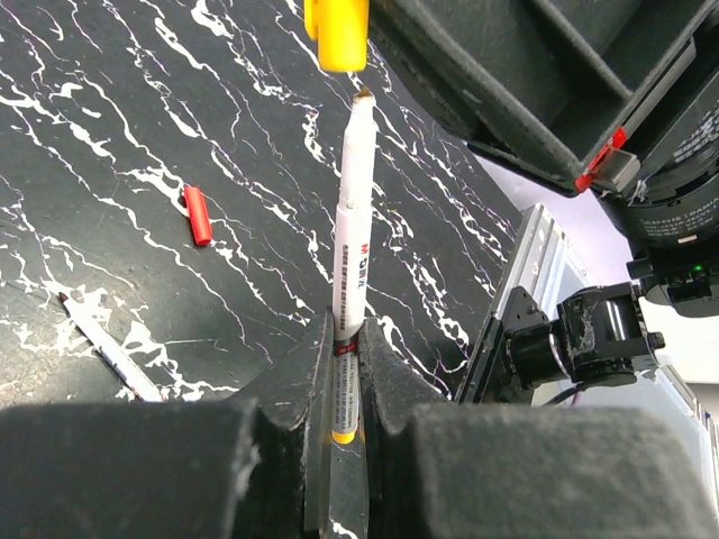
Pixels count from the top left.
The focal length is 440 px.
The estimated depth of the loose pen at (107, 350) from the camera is 9.8 in.
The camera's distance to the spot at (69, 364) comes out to 9.5 in.
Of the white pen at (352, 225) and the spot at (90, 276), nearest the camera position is the white pen at (352, 225).
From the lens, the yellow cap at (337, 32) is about 3.7 in away.
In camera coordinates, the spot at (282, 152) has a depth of 15.7 in.
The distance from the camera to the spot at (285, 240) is 14.3 in.
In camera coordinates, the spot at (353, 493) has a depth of 12.5 in.
